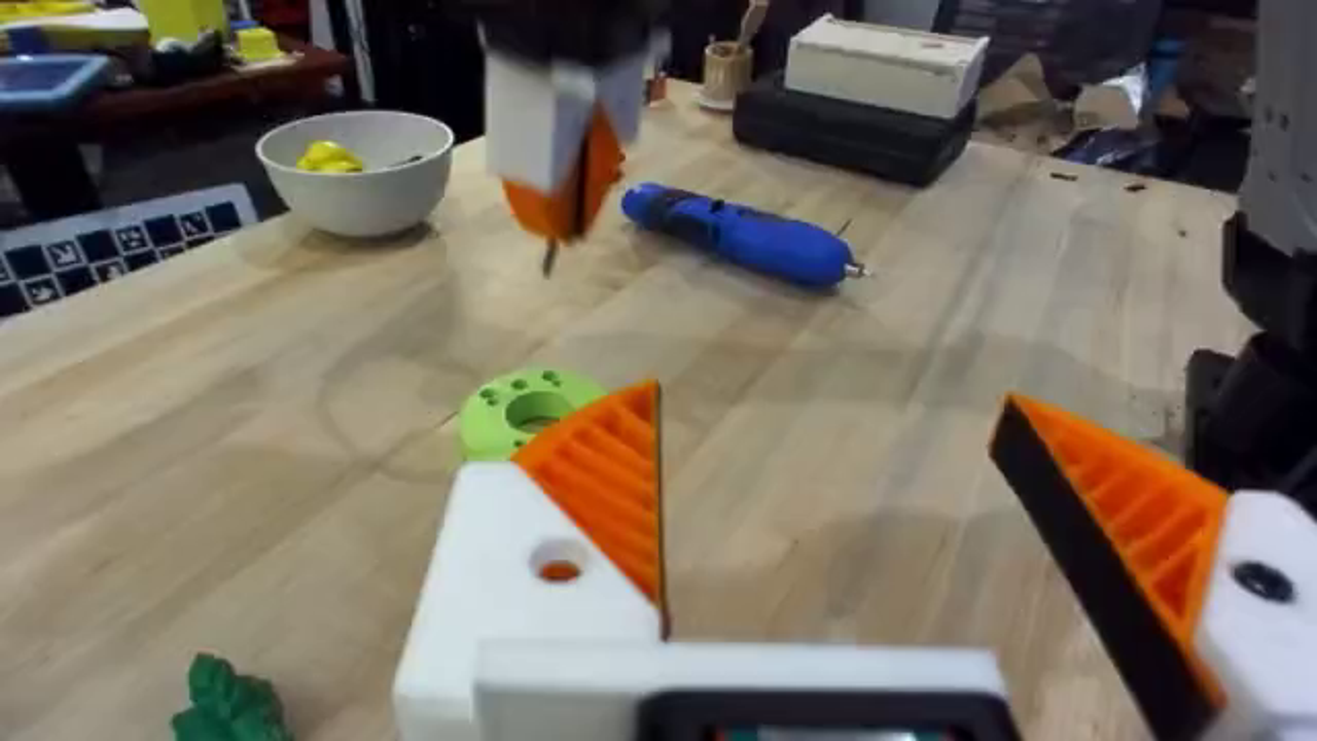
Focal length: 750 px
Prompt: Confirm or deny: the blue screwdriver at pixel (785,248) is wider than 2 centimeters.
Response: Yep.

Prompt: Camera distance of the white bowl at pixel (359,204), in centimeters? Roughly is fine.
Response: 57

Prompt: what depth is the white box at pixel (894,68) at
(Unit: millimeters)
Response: 771

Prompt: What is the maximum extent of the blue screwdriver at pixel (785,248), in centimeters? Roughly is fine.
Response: 22

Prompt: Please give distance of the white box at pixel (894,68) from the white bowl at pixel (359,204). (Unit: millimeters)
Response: 545

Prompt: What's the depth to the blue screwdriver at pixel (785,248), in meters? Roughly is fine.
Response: 0.57

